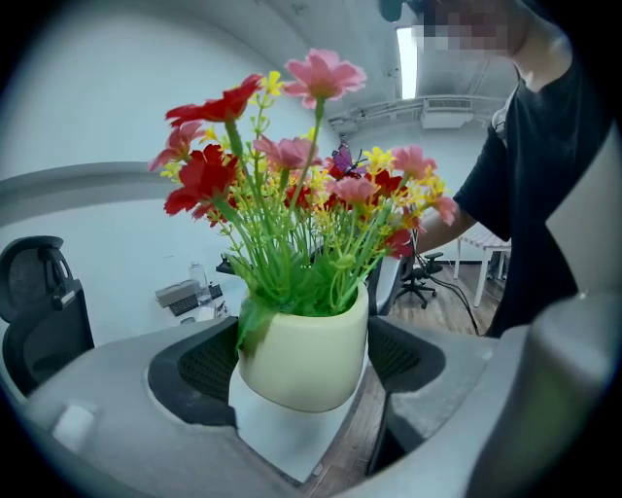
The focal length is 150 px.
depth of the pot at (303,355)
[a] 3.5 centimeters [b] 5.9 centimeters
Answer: b
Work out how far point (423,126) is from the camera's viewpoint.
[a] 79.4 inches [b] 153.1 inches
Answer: a
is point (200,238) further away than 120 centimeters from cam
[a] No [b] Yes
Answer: a
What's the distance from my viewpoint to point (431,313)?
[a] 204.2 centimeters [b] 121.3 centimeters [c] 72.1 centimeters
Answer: b
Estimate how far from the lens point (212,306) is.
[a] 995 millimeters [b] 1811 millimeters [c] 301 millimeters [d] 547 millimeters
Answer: d
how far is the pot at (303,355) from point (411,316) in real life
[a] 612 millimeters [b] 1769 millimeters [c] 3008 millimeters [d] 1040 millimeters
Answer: b
